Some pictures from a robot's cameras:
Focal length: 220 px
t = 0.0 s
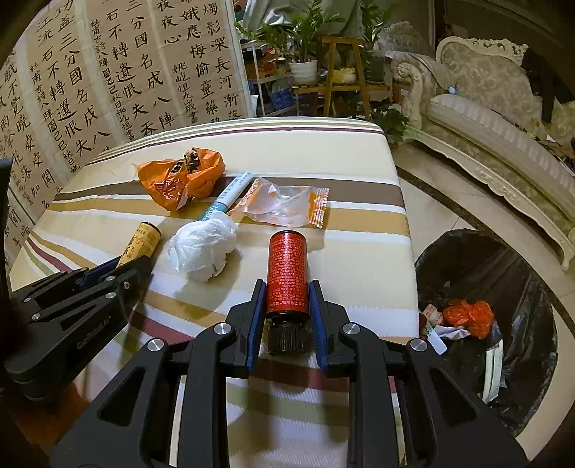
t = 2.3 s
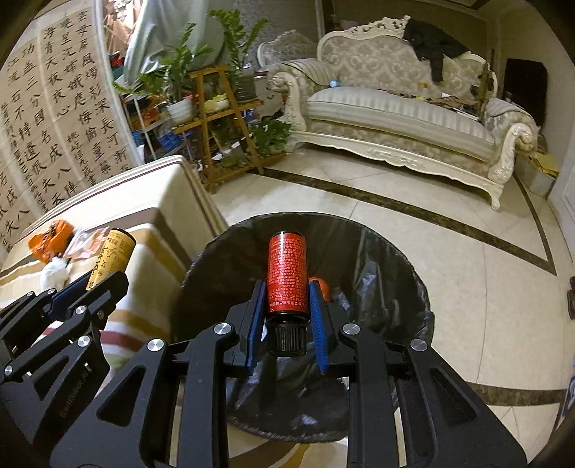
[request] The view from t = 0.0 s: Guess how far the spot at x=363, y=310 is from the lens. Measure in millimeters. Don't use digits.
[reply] one hundred twenty millimetres
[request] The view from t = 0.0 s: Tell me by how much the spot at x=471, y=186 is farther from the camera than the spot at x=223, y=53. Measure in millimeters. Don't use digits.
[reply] three hundred thirty-seven millimetres
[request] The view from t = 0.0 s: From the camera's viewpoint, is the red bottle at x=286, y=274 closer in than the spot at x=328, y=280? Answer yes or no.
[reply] yes
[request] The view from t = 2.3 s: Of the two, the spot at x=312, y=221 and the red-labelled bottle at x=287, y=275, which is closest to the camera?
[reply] the red-labelled bottle at x=287, y=275
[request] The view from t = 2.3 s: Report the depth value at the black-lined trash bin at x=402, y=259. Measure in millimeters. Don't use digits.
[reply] two hundred twenty-nine millimetres
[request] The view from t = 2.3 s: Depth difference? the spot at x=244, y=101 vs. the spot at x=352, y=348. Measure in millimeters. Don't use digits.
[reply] one thousand forty-three millimetres
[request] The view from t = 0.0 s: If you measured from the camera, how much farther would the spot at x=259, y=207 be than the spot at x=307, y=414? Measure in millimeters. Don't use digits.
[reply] eighty millimetres
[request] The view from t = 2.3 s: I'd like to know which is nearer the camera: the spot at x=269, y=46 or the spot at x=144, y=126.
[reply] the spot at x=144, y=126
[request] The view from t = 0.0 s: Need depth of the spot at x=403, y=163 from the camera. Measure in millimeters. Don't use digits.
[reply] one thousand two hundred forty millimetres
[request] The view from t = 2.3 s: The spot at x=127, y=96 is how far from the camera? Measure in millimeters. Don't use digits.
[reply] seven hundred fifteen millimetres
